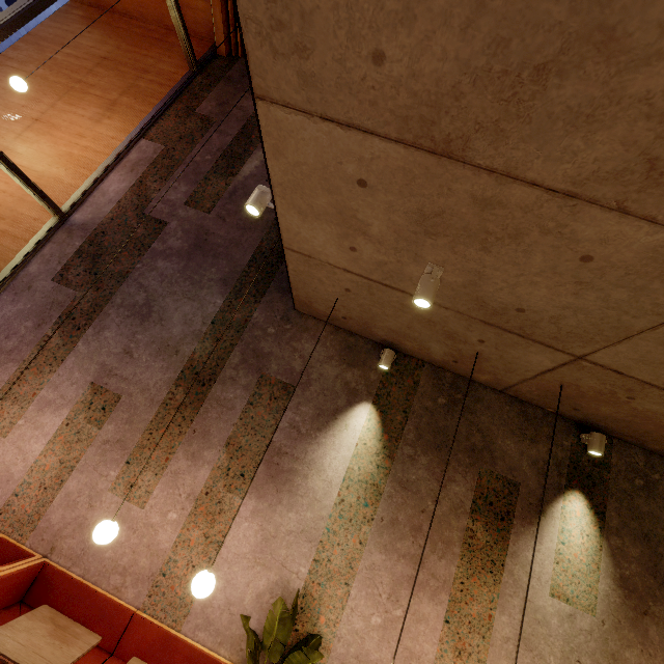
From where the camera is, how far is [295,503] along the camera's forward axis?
12.8 ft

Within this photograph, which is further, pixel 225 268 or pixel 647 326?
pixel 225 268

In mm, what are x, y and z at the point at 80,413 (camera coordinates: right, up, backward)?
(-3197, -1035, -4219)

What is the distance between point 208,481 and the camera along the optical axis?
13.0 ft

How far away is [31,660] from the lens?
2.48 metres

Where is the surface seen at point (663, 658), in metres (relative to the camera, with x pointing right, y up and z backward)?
(3.43, -3.38, -3.44)

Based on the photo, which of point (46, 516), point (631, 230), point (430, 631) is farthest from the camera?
point (46, 516)

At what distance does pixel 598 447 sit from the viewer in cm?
393

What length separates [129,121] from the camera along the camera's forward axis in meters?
6.15

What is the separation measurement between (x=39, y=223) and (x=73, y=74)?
3.70 m

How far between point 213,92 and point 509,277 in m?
6.90

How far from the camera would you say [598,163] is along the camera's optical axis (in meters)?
1.58

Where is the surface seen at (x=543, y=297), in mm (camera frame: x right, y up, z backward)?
(1605, 264, -2523)

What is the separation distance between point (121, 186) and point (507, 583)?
25.6 feet

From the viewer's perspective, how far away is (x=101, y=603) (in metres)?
3.44

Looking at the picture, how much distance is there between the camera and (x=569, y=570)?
3.70 m

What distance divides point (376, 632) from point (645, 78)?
4.71m

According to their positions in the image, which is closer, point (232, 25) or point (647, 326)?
point (647, 326)

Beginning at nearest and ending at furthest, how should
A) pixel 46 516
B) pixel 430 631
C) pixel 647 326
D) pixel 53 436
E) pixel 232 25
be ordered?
1. pixel 647 326
2. pixel 430 631
3. pixel 46 516
4. pixel 53 436
5. pixel 232 25

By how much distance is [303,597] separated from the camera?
3564 mm

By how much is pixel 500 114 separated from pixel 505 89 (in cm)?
11

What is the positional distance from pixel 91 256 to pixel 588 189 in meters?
6.03
